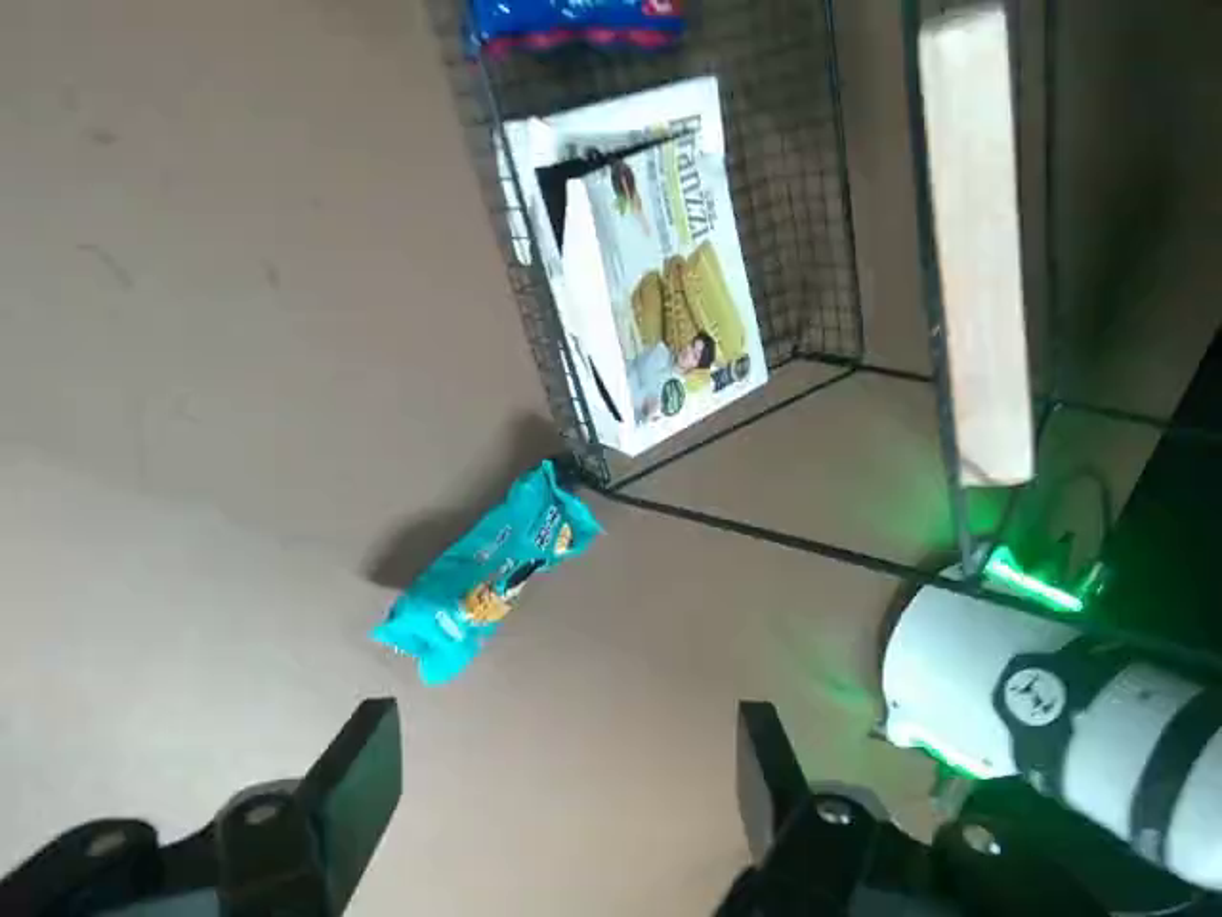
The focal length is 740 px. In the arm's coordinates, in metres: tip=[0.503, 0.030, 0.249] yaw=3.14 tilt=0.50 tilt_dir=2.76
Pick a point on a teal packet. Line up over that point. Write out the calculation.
Teal packet: at (455, 602)
Spot straight below the gripper: (373, 450)
Error right in the image ≈ 0.024 m
Error up in the image ≈ -0.070 m
Image right, in the arm's axes = (cos(yaw), sin(yaw)) = (cos(3.14), sin(3.14)) = (-1.000, 0.002)
Image up, in the arm's axes = (-sin(yaw), cos(yaw)) = (-0.002, -1.000)
Move = error right * image right + error up * image up = 0.024 * (-1.000, 0.002) + (-0.070) * (-0.002, -1.000) = (-0.024, 0.070) m
New position = tip + move = (0.503, 0.030) + (-0.024, 0.070) = (0.479, 0.100) m
Length of the move = sqrt((-0.024)^2 + 0.070^2) = 0.074 m
Lined up to begin with (within 0.02 m)? 0.074 >= 0.02, so no
